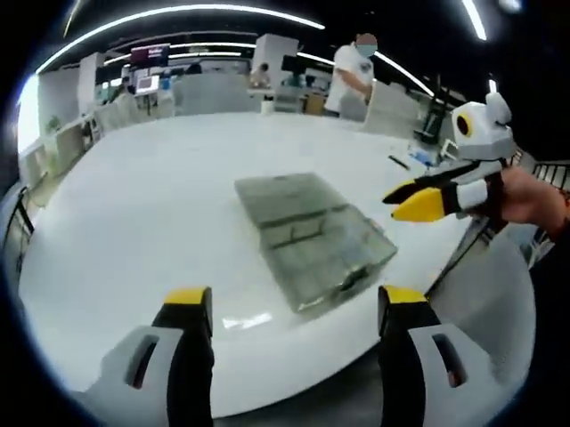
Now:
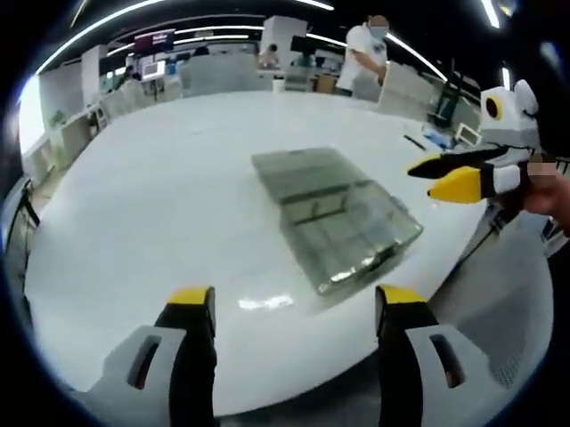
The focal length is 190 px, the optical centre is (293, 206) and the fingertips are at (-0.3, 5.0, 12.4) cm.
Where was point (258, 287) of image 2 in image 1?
[239, 304]
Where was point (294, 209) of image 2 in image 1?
[273, 233]
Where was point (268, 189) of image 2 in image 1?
[250, 214]
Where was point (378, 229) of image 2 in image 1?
[354, 250]
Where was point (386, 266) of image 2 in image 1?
[359, 285]
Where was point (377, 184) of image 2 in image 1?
[354, 208]
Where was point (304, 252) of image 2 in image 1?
[281, 273]
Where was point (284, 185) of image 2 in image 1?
[265, 210]
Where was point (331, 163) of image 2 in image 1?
[311, 189]
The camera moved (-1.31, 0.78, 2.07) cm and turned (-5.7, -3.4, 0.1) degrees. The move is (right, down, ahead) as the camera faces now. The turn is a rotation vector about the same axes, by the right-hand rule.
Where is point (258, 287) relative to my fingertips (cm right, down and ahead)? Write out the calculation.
In image 1: (239, 304)
Lens distortion: too large to triangulate
Depth by eye ≈ 18.7 cm
Right of the camera ≈ -3.7 cm
Down from the camera ≈ 8.6 cm
From the fingertips = (right, down, depth) − fingertips = (-3.7, 8.6, 18.7) − (-0.3, 5.0, 12.4) = (-3.4, 3.6, 6.3) cm
Between the fingers? no
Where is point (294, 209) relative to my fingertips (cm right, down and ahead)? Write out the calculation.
In image 1: (273, 233)
Lens distortion: small
Corrected for the turn = (273, 233) rotated by (5.7, 3.4, -0.1) degrees = (285, 214)
Shift in x = 285 − 294 = -9 px, too small to triangulate
Depth by eye ≈ 24.1 cm
Right of the camera = (x − centre x) × depth ÷ focal length = (294 − 293) × 24.1 ÷ 190 = 0.1 cm
Down from the camera = (y − centre y) × depth ÷ focal length = (209 − 206) × 24.1 ÷ 190 = 0.4 cm
From the fingertips = (right, down, depth) − fingertips = (0.1, 0.4, 24.1) − (-0.3, 5.0, 12.4) = (0.4, -4.6, 11.7) cm
Between the fingers? no
